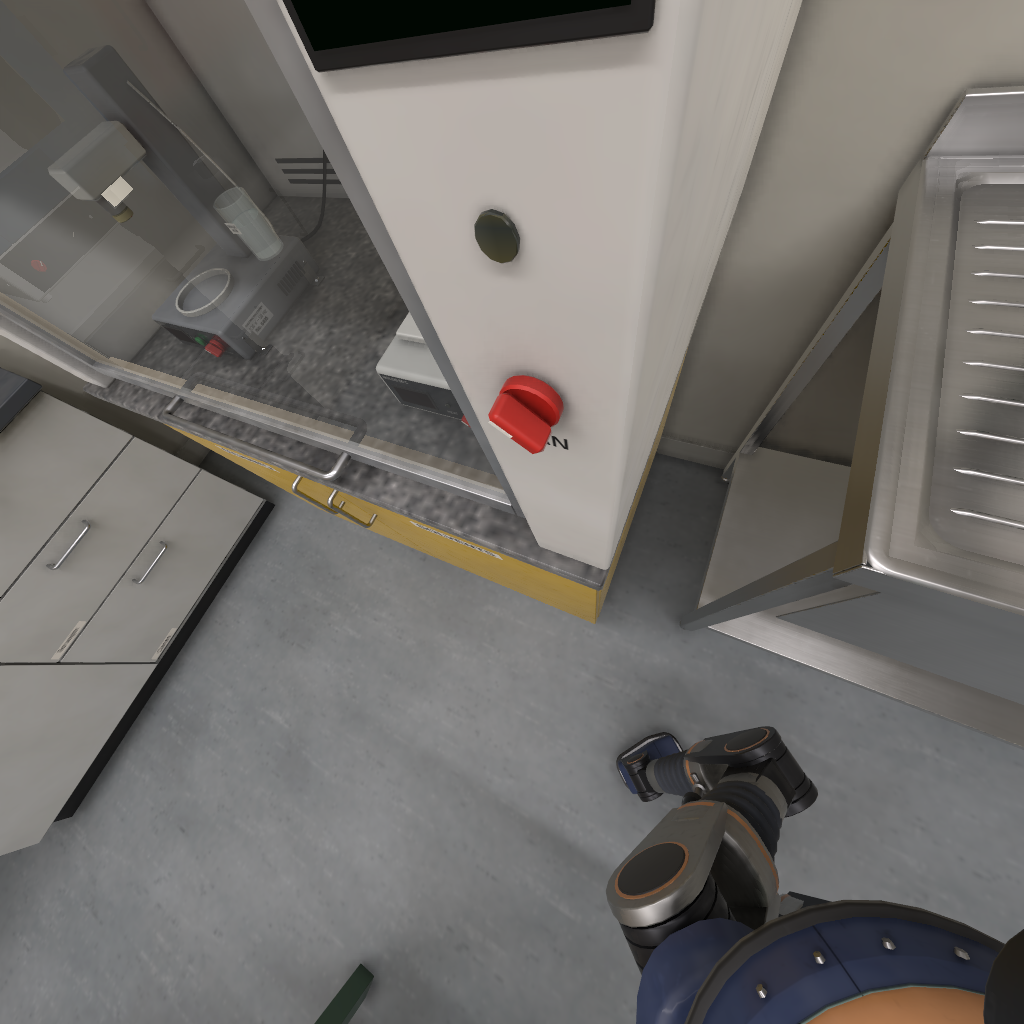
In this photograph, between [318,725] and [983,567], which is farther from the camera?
[318,725]

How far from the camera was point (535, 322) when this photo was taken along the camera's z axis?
0.420 ft

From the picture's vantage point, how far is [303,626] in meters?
1.418

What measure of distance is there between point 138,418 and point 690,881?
2.366 meters

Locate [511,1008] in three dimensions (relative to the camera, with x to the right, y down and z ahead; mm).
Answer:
(-1, 1244, 912)

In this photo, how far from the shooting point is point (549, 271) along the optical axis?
0.108 meters

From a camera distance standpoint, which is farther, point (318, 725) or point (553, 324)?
point (318, 725)

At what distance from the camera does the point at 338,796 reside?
1.170 meters

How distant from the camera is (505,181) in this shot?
91mm

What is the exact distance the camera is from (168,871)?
119.1cm

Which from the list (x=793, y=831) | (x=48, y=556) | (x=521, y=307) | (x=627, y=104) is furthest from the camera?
(x=48, y=556)

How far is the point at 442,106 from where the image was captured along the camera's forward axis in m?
0.082

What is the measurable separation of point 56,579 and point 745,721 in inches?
79.12

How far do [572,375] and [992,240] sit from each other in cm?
67.7

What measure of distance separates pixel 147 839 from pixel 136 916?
0.196 meters

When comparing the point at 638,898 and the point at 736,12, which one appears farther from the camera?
the point at 638,898

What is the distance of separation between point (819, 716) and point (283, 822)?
1651 millimetres

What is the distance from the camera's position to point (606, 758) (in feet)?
3.485

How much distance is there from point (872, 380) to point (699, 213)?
45.1 centimetres

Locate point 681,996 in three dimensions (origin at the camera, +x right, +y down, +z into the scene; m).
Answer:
(0.158, 0.451, 0.339)

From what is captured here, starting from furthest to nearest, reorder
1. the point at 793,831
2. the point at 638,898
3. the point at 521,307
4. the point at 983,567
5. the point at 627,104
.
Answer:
the point at 793,831
the point at 638,898
the point at 983,567
the point at 521,307
the point at 627,104

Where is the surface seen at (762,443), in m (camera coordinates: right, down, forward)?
(0.777, -0.212, 1.129)

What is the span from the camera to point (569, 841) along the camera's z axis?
1010 mm
